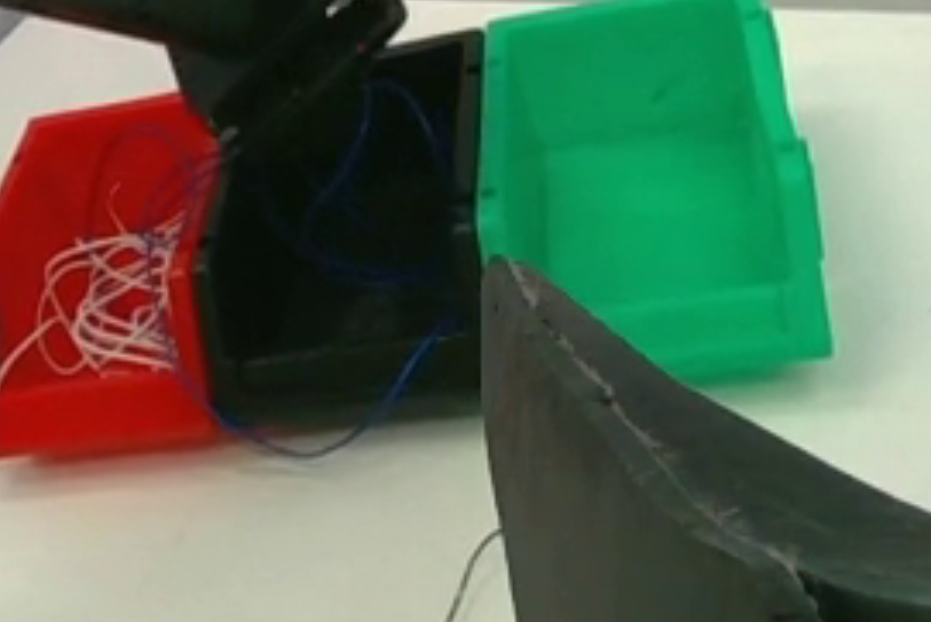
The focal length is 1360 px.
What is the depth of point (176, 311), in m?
0.55
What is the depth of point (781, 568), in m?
0.07
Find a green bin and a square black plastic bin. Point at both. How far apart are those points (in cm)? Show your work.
Green bin: at (644, 159), depth: about 63.1 cm
Square black plastic bin: at (338, 252), depth: about 64.0 cm
Difference in the image plane: about 14.8 cm
Depth difference = 64.0 - 63.1 = 0.9 cm
Total distance = sqrt(difference in the image plane^2 + depth difference^2) = sqrt(14.8^2 + 0.9^2) = 14.8 cm
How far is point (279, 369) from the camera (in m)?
0.55
